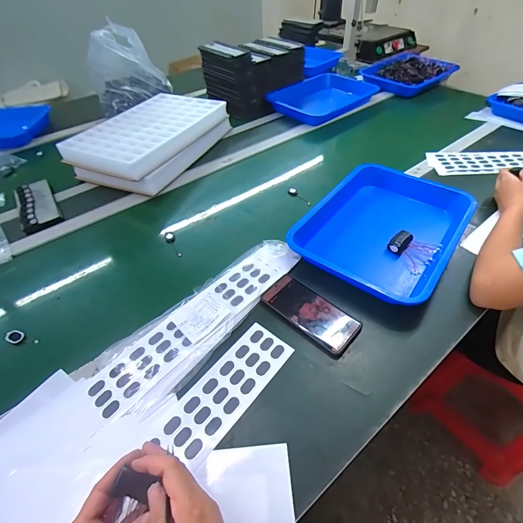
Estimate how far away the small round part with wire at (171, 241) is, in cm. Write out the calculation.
Edges: (168, 231), (179, 257)
Actual size parallel to the image plane ≈ 5.9 cm
Apparent size = sqrt((179 - 168)^2 + (257 - 231)^2) = 28 px
Focal length ≈ 310 px
Distance = focal length * actual size / apparent size = 310 * 5.9 / 28 = 65.3 cm
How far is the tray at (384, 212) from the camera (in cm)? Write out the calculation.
Edges: (291, 227), (430, 296)
Actual size parallel to the image plane ≈ 31.9 cm
Apparent size = sqrt((430 - 291)^2 + (296 - 227)^2) = 155 px
Distance = focal length * actual size / apparent size = 310 * 31.9 / 155 = 63.8 cm
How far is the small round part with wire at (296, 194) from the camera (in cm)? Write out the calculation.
Edges: (288, 190), (310, 203)
Actual size parallel to the image plane ≈ 6.5 cm
Apparent size = sqrt((310 - 288)^2 + (203 - 190)^2) = 26 px
Distance = focal length * actual size / apparent size = 310 * 6.5 / 26 = 77.5 cm
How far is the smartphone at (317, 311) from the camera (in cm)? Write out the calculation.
Edges: (273, 285), (351, 342)
Actual size parallel to the image plane ≈ 16.4 cm
Apparent size = sqrt((351 - 273)^2 + (342 - 285)^2) = 97 px
Distance = focal length * actual size / apparent size = 310 * 16.4 / 97 = 52.4 cm
